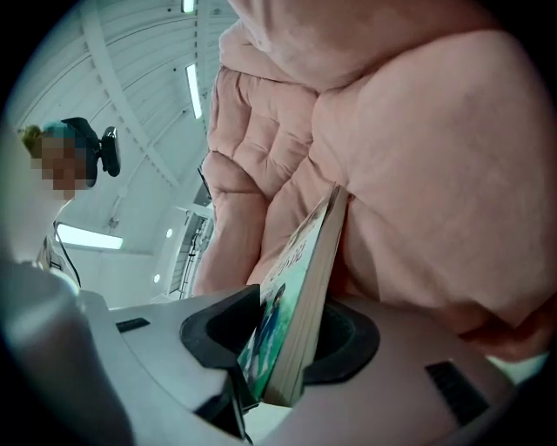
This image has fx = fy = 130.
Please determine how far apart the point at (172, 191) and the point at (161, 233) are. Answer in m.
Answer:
1.17 m
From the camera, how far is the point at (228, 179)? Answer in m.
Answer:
0.50 m
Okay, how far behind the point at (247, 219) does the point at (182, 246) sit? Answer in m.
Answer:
2.10 m
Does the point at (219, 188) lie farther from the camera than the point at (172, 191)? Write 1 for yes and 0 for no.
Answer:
0
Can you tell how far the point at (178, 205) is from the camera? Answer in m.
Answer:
2.99 m
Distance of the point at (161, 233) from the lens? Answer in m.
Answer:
2.69 m
